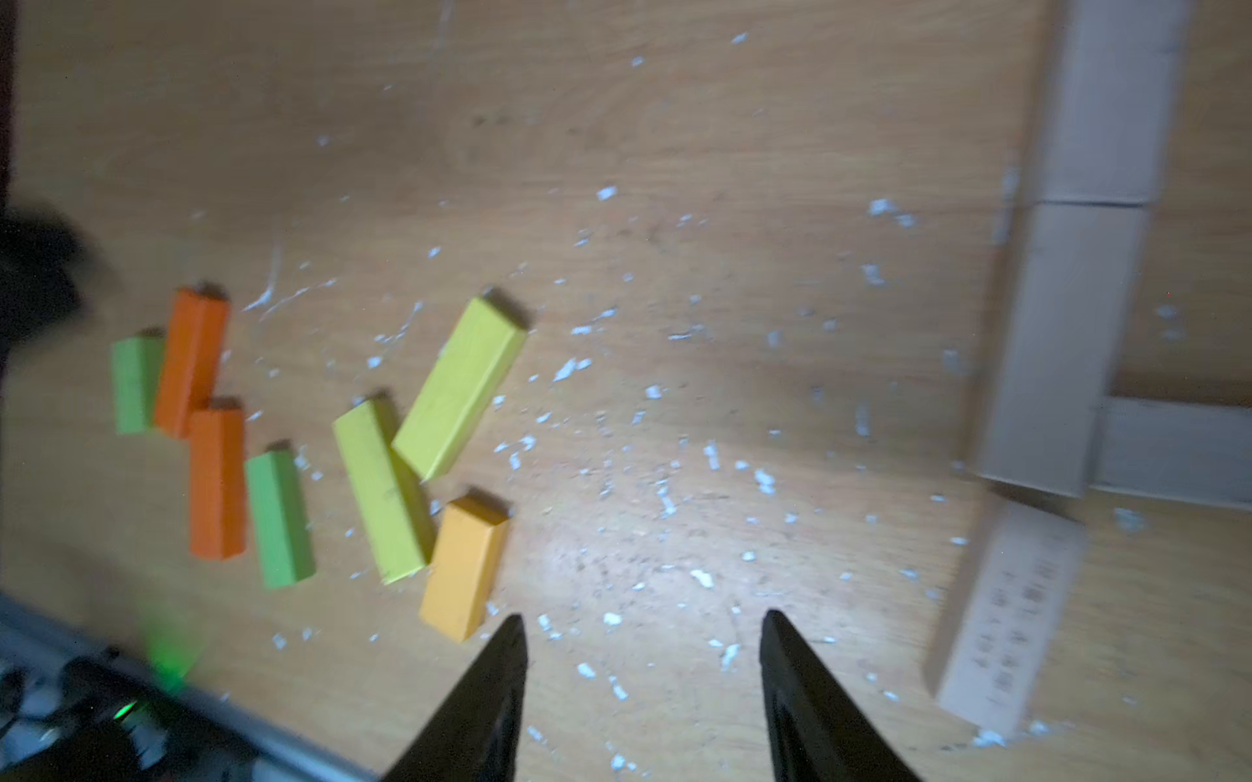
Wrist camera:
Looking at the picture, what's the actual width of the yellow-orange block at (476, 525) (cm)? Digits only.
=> 3.2
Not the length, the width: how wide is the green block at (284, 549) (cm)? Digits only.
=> 3.0
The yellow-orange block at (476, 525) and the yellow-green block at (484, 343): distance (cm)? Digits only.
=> 8.3
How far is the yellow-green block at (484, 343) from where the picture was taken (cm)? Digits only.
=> 21.2
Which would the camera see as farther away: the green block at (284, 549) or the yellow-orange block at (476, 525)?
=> green block
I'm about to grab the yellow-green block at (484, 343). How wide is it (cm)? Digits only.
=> 3.2
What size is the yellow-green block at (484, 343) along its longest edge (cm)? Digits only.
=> 9.0
